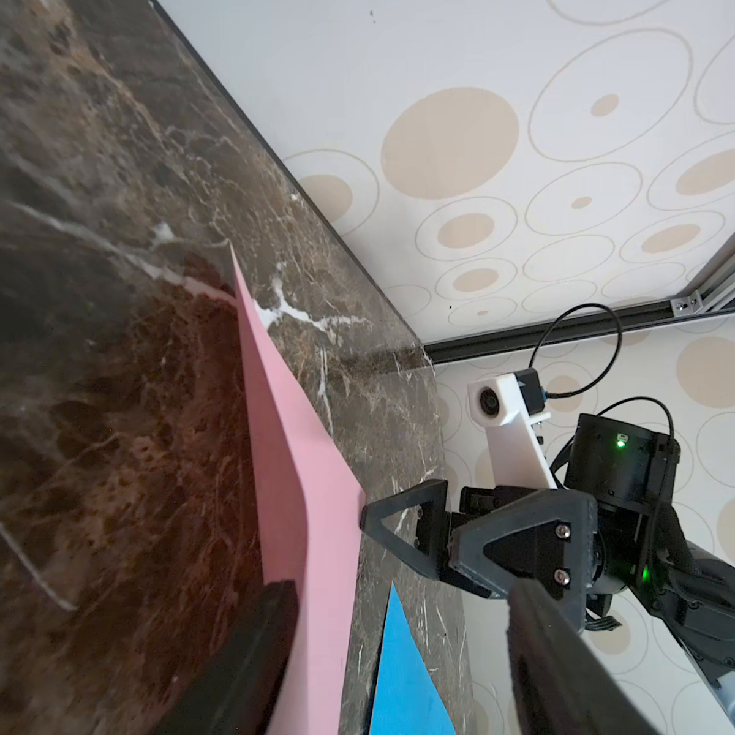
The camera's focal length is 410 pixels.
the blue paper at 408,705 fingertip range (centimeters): 28
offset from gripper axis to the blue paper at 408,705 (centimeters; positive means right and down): 1, 26
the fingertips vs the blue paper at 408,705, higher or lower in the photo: higher
